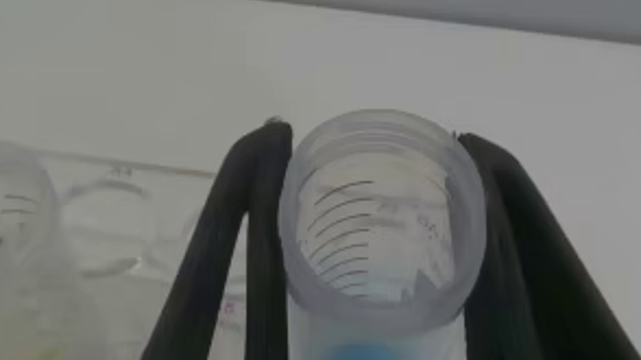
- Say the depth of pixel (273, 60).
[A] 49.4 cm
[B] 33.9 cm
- B
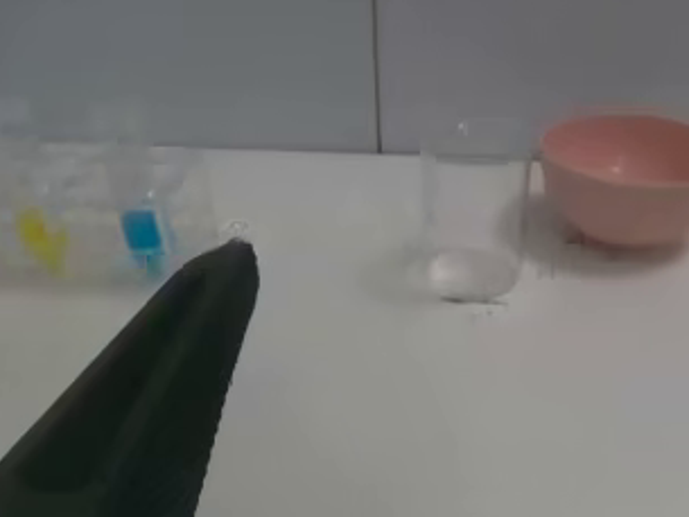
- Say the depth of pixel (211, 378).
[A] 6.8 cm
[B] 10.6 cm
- B
